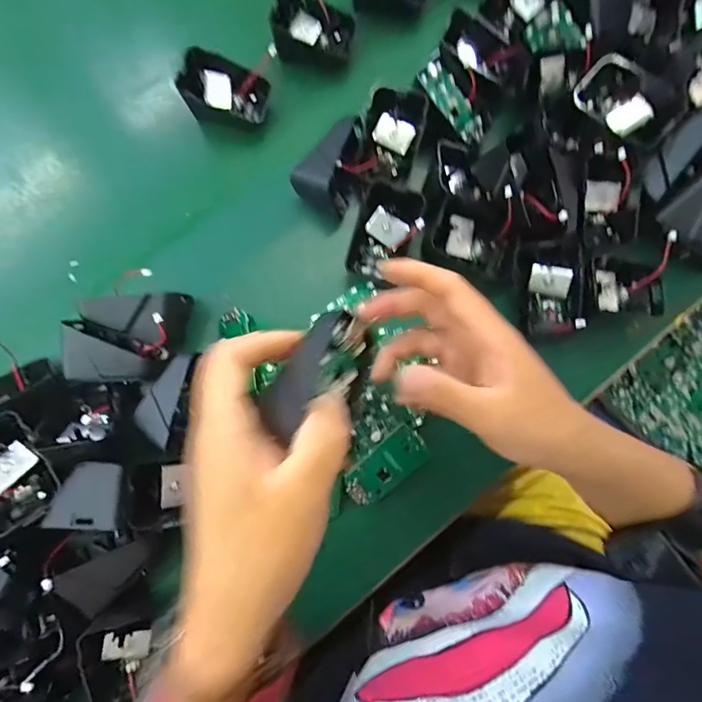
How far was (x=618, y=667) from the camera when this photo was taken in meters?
0.18

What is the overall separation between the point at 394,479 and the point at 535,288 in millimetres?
177

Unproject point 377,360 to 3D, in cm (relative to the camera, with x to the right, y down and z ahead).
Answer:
(1.6, 0.6, 27.1)

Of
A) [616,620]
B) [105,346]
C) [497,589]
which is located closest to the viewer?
[616,620]

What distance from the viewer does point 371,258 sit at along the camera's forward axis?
1.096 ft

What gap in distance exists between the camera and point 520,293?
33.1 cm

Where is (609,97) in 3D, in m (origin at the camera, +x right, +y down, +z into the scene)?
(0.196, -0.192, 0.328)

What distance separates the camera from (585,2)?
0.35 meters

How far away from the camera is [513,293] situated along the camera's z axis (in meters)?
0.33

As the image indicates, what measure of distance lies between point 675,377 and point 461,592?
564 millimetres

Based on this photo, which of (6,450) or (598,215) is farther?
(598,215)

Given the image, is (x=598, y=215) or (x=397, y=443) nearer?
(x=397, y=443)

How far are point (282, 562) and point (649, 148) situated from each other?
373 millimetres

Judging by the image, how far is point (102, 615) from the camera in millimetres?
273

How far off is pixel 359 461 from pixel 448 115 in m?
0.27

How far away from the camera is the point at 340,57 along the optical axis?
37.2 centimetres

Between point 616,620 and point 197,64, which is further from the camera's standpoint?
point 197,64

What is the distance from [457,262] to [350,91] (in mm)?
199

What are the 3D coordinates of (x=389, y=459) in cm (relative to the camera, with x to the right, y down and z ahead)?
(2.7, 7.7, 30.9)

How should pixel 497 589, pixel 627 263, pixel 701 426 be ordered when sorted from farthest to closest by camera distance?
1. pixel 701 426
2. pixel 627 263
3. pixel 497 589

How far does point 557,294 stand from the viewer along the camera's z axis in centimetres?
32.0

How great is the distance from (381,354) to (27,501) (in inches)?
9.21

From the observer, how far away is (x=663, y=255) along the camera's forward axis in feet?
1.04
